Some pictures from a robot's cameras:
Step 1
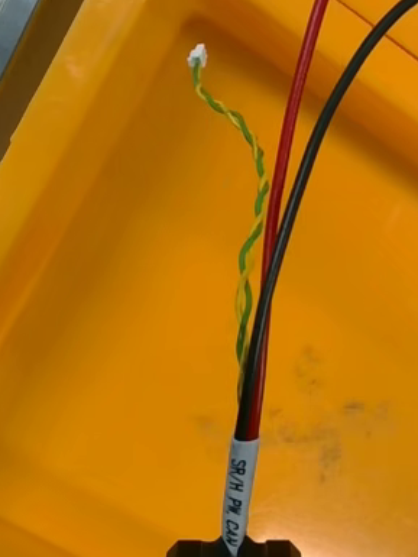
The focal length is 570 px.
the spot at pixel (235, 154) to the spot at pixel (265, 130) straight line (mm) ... 16
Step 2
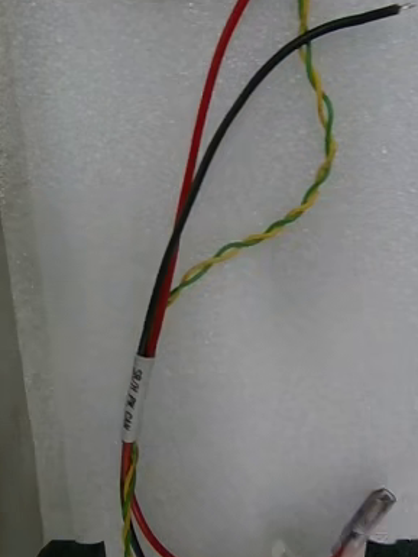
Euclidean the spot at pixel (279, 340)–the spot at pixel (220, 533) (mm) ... 57
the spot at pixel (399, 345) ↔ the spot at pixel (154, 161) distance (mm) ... 71
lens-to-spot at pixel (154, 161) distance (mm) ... 128
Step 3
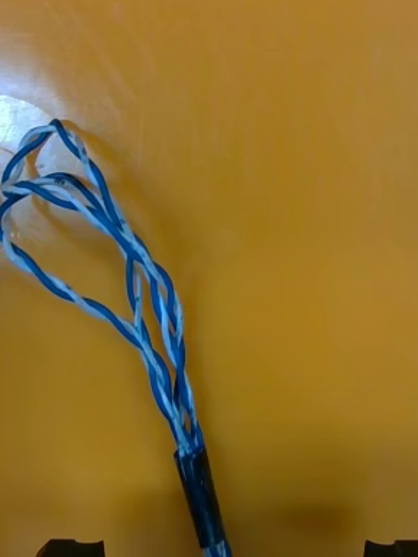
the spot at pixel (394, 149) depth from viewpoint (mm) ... 96
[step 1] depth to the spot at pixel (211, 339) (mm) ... 272
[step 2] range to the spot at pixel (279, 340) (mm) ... 136
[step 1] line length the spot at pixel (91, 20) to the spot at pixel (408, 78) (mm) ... 101
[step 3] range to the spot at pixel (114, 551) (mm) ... 120
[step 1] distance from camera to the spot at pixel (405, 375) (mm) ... 273
